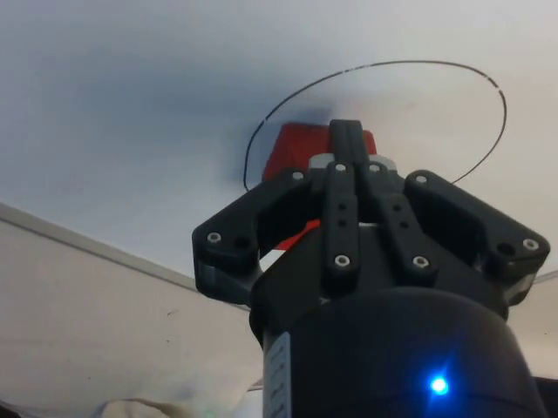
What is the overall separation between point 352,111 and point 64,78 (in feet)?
0.450

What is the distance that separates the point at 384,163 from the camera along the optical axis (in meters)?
0.194

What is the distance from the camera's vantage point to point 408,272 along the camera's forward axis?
12.9cm

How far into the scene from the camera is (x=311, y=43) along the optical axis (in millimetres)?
233

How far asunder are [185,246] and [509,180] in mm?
223

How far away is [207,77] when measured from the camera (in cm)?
24.4

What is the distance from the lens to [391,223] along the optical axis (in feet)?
0.481

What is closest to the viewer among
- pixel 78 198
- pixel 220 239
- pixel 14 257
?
pixel 220 239

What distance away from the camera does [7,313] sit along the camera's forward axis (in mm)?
458

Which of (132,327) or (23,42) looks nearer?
(23,42)

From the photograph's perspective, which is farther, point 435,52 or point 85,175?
point 85,175

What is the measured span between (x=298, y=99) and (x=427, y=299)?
6.53 inches

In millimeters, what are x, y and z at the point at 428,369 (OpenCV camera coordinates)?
(28, 29, 101)

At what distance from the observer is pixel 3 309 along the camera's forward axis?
45.2cm

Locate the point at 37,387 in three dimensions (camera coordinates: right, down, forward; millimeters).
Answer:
(-297, 207, 655)

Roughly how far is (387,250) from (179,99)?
5.94 inches

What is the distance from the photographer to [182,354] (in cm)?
60.6

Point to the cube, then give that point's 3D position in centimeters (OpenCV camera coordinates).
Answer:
(292, 149), at (0.6, -3.4, 25.9)
